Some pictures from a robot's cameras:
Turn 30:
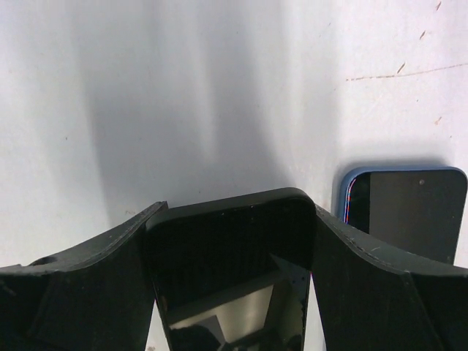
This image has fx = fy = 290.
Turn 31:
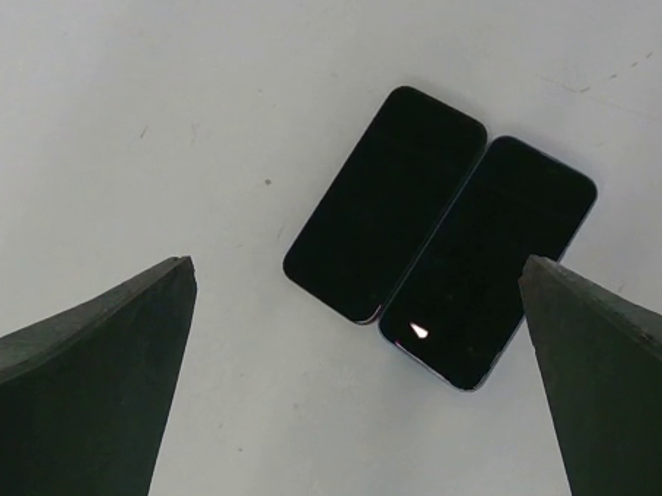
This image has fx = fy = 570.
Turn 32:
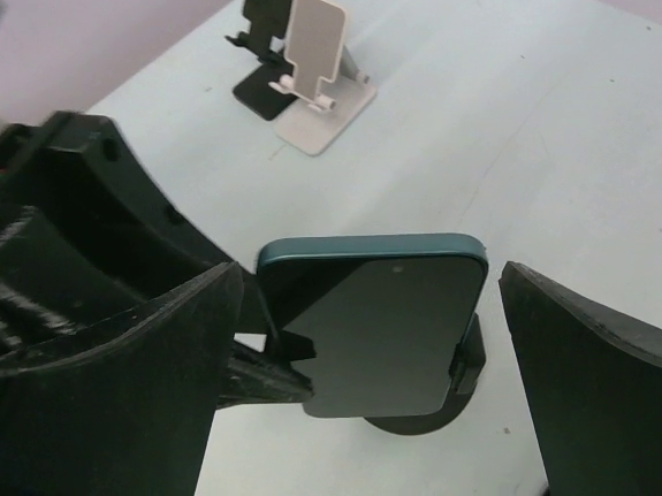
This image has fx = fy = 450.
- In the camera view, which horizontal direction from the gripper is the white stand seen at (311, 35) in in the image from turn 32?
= left
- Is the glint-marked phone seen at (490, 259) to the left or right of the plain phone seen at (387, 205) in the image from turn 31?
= right
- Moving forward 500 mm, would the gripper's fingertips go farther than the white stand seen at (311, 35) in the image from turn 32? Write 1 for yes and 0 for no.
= 1
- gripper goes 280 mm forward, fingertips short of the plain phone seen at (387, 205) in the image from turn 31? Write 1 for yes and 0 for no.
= 0
